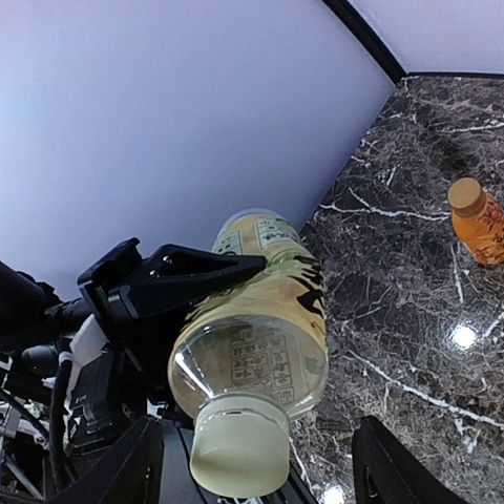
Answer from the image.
<question>Could you work out how far sideways the hand needs to shift to line up with the close-up bottle at (248, 370) in centimetres? Positive means right.</question>
<answer>-0.4</answer>
<question>Left or right of the claw is the squat orange juice bottle at (481, 225)?</question>
<answer>right</answer>
<question>how far left or right do the fingers have to go to be in line with the cream-white cap at (240, 440)
[centimetres] Count right as positive.</question>
<answer>-0.5</answer>
